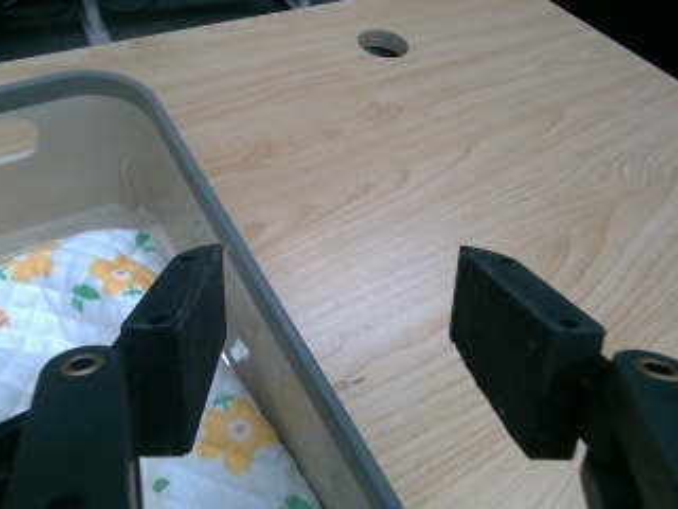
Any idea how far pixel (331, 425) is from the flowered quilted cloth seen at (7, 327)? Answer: about 14.8 centimeters
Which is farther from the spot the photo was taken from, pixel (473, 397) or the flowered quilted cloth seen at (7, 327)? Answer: pixel (473, 397)
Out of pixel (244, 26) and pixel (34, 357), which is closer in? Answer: pixel (34, 357)
